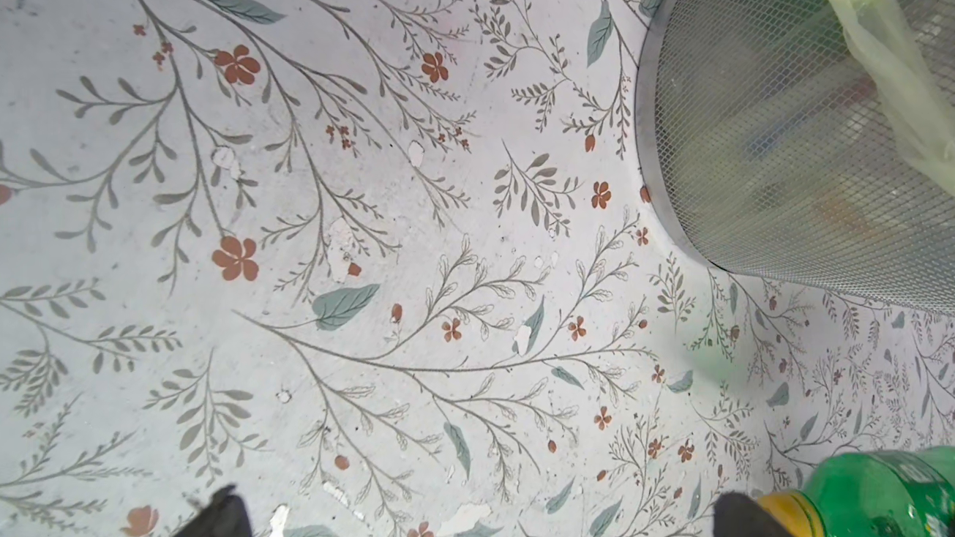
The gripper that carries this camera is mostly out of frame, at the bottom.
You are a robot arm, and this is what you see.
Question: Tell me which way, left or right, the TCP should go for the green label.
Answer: right

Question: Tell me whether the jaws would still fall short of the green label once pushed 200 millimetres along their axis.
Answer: no

